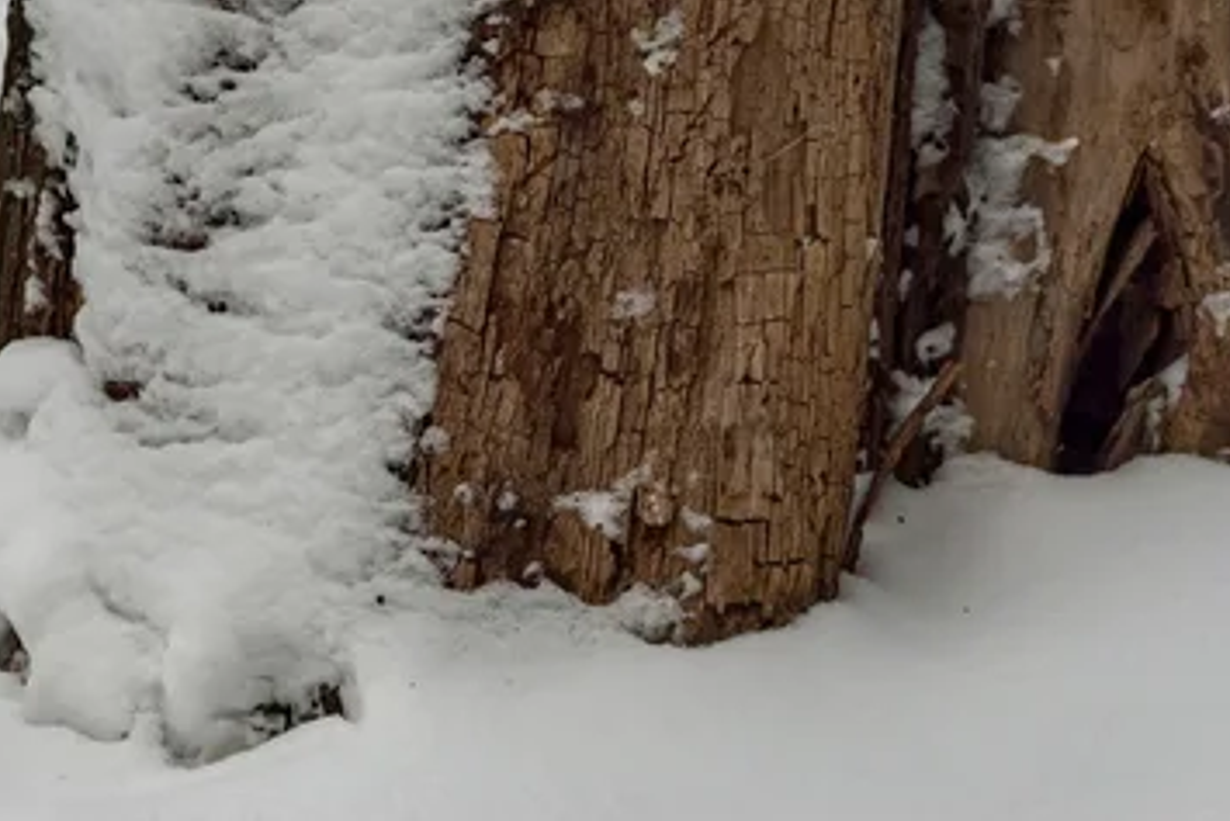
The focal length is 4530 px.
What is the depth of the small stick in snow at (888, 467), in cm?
244.9
